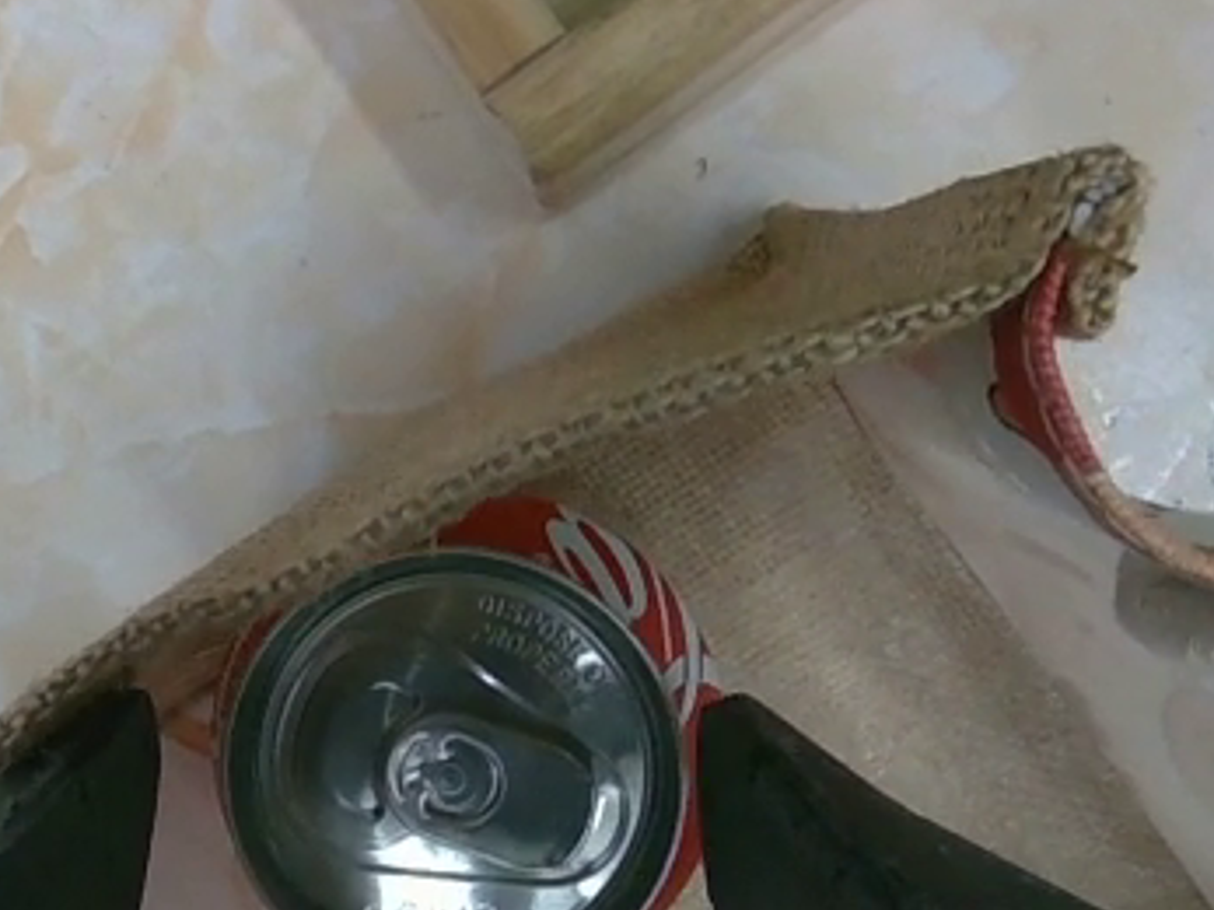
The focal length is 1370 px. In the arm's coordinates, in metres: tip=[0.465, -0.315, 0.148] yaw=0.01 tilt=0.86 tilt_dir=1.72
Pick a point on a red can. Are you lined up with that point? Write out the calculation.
Red can: at (453, 736)
Where the gripper would land, going straight down: (439, 720)
Offset right in the image ≈ 0.002 m
Offset up in the image ≈ -0.002 m
Image right, in the arm's axes = (cos(yaw), sin(yaw)) = (cos(0.01), sin(0.01)) = (1.000, 0.010)
Image up, in the arm's axes = (-sin(yaw), cos(yaw)) = (-0.010, 1.000)
Move = offset right × image right + offset up × image up = 0.002 × (1.000, 0.010) + (-0.002) × (-0.010, 1.000) = (0.002, -0.002) m
Goal = tip + move = (0.465, -0.315) + (0.002, -0.002) = (0.467, -0.317) m
Length of the move = √(0.002² + (-0.002)²) = 0.003 m
Lined up (within 0.02 m)? 0.003 < 0.02, so yes
